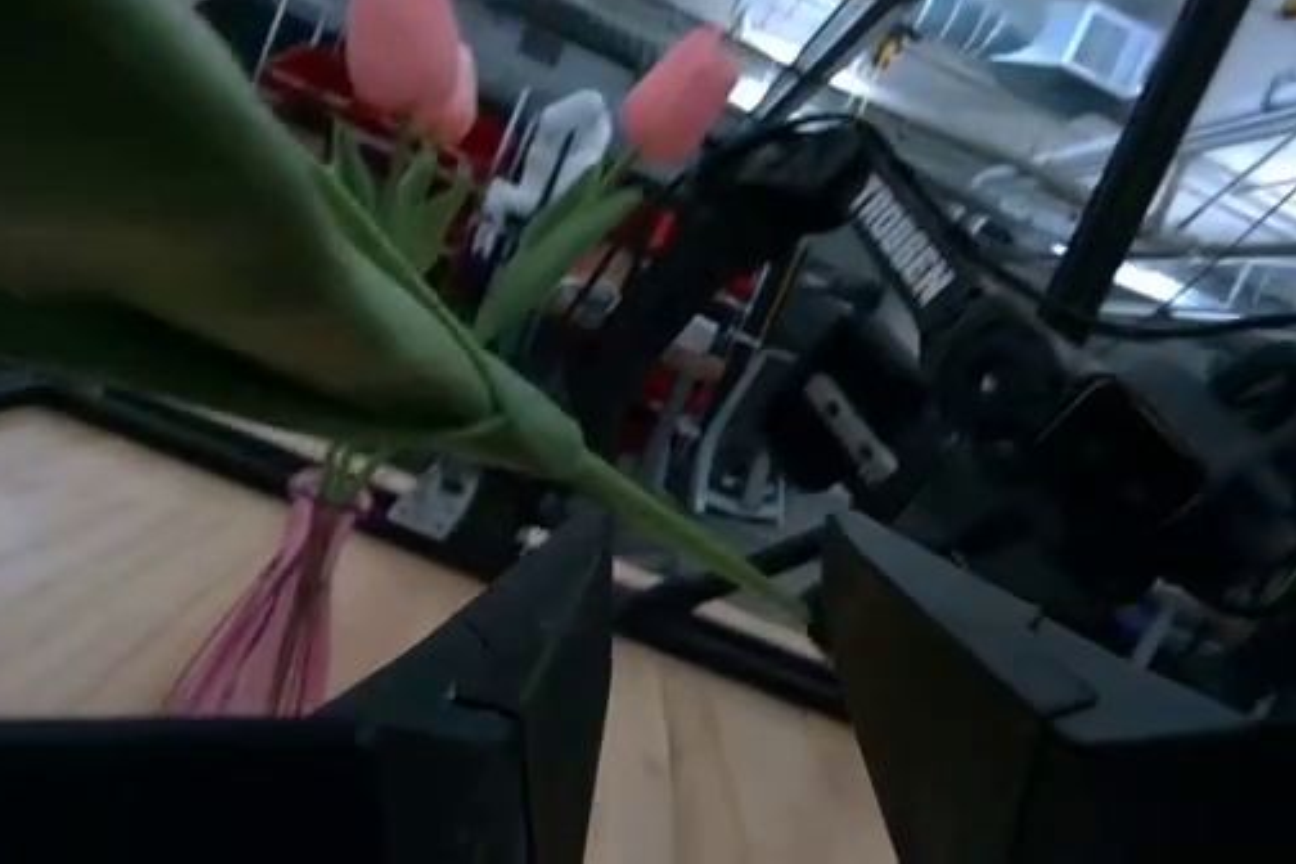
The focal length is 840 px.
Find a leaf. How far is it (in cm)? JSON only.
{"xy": [536, 268], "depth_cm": 31.9}
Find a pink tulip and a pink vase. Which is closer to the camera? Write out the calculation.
Pink tulip: at (399, 14), depth ≈ 25.2 cm
Pink vase: at (258, 669), depth ≈ 33.0 cm
Depths: 25.2 < 33.0
Answer: pink tulip
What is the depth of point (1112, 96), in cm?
340.6
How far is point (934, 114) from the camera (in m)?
4.062
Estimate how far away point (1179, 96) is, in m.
0.671
